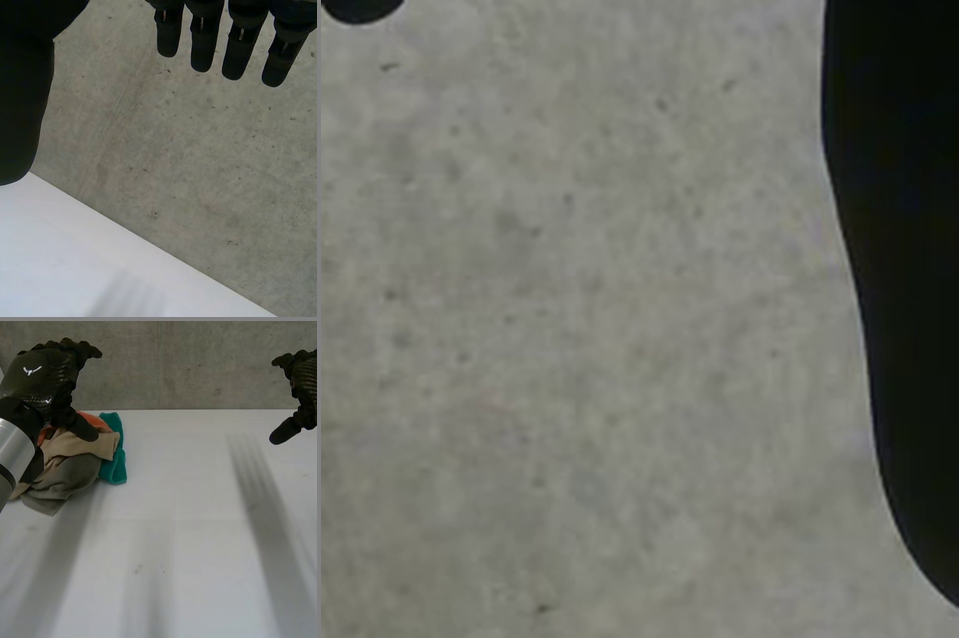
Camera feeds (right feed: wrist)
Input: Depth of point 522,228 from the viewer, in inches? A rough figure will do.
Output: around 30 inches
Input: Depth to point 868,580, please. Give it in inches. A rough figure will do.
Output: around 34 inches
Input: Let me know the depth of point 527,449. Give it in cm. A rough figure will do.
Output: around 75 centimetres
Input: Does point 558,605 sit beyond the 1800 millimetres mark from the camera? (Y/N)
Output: N
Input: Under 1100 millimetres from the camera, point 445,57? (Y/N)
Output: Y
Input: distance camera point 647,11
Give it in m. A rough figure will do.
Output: around 0.85 metres
